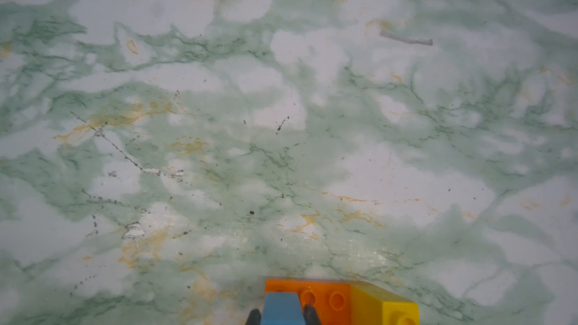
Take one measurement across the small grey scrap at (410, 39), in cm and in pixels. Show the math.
Physical span ≈ 4.3 cm
Edge pixels: (380, 33), (433, 44)
Span in the image = √((433 − 380)² + (44 − 33)²) = 54 px
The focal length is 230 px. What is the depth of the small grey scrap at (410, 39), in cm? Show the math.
Distance from the camera = focal length × physical span ÷ span in the image = 230 × 4.3 ÷ 54 = 18.3 cm
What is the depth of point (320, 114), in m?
0.164
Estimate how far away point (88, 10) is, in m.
0.169
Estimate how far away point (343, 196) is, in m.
0.154
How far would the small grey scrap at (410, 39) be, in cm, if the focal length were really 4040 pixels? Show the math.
Distance from the camera = focal length × physical span ÷ span in the image = 4040 × 4.3 ÷ 54 = 321.7 cm
